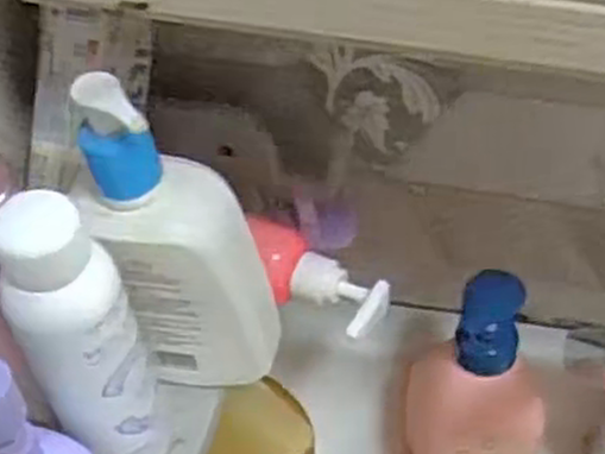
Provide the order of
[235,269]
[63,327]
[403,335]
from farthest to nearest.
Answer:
1. [403,335]
2. [235,269]
3. [63,327]

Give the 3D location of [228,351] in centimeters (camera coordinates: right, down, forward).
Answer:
(-3.7, 6.2, 47.4)

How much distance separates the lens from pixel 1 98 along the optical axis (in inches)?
18.83

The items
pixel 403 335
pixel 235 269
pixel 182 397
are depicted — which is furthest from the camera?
pixel 403 335

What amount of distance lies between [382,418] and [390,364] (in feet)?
0.155

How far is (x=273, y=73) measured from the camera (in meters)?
0.548

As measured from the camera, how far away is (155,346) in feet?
1.620

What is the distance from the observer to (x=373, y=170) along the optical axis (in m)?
0.578

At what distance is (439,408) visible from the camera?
579mm

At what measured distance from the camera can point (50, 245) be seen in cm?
37.2

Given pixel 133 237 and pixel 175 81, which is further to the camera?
pixel 175 81

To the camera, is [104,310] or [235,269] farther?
[235,269]

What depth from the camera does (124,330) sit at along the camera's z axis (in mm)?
420

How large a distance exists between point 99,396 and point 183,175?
0.107 metres

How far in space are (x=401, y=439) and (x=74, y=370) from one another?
30.2cm

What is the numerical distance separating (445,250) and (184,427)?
8.27 inches

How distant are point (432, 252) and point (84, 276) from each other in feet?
0.964

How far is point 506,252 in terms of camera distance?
0.617 m

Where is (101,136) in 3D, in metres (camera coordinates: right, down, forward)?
(-0.084, -0.038, 0.405)

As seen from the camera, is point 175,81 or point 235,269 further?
point 175,81

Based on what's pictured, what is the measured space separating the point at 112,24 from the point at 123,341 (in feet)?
0.538

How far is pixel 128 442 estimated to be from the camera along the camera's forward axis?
0.460 m

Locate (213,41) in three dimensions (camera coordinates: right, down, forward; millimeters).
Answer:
(-49, -102, 534)
